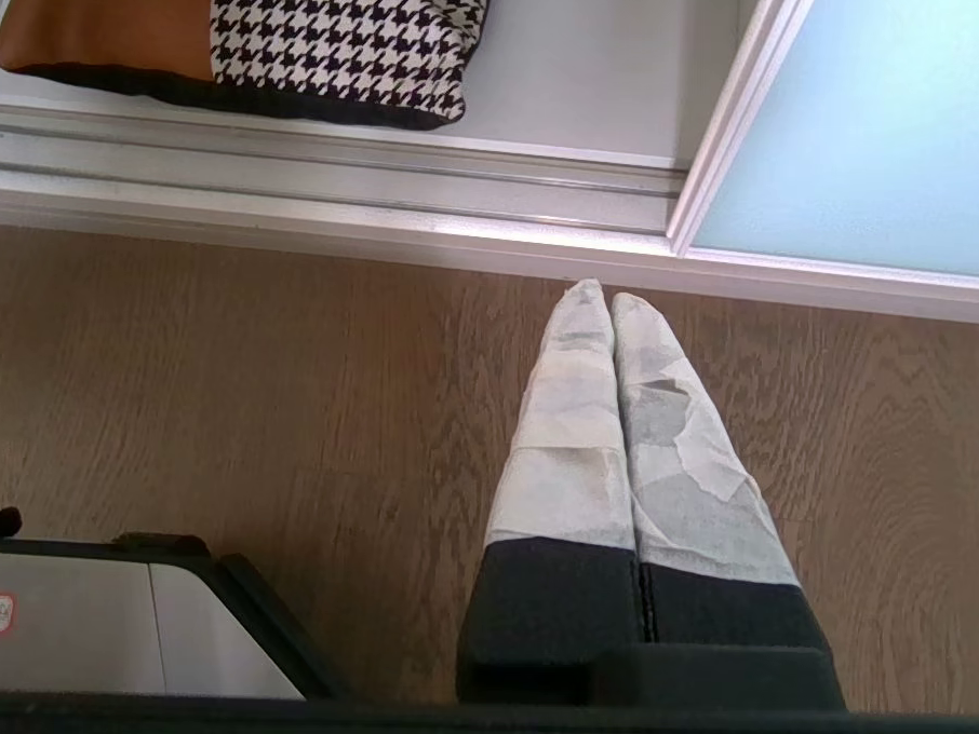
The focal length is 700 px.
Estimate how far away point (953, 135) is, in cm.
43.4
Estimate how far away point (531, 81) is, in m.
0.708
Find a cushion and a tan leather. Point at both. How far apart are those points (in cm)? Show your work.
Cushion: at (329, 39), depth ≈ 58.6 cm
Tan leather: at (103, 9), depth ≈ 60.1 cm
Offset in the image plane ≈ 20.5 cm
Depth offset = 60.1 - 58.6 = 1.5 cm
Distance = sqrt(offset in the image plane^2 + depth offset^2) = sqrt(20.5^2 + 1.5^2) = 20.6 cm
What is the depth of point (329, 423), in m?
0.708
